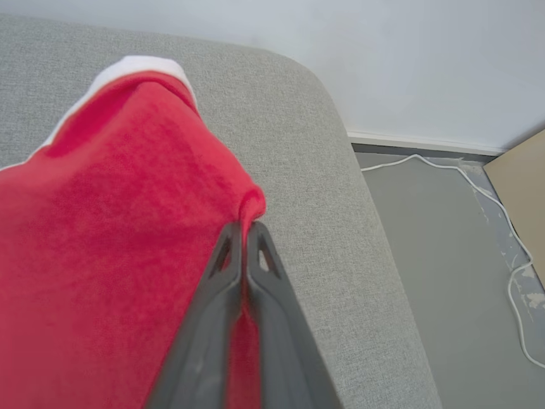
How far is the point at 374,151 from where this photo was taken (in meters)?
0.84

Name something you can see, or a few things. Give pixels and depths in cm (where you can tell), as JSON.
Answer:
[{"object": "white baseboard", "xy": [419, 142], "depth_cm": 83.7}, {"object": "thin white cable", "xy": [509, 295]}, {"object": "folded red garment", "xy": [90, 223]}]

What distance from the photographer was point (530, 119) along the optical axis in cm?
83.7

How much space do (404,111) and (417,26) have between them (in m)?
0.22

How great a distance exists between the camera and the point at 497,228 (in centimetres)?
87.9

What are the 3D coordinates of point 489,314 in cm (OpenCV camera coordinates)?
(50.0, 25.5, 73.6)

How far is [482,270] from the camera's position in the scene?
2.630 feet

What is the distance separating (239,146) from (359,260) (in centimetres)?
14.6

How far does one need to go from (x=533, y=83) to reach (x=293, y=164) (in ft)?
2.40

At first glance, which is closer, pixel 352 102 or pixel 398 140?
pixel 352 102

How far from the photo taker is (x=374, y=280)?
0.911 ft

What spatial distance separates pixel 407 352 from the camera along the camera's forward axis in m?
0.26

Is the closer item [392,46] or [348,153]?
[348,153]

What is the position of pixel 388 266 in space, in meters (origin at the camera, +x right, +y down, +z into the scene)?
(0.107, 0.057, 0.294)

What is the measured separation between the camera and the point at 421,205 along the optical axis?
841 mm

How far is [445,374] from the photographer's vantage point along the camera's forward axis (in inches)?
25.12

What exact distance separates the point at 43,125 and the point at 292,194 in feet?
0.65

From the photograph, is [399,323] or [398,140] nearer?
[399,323]
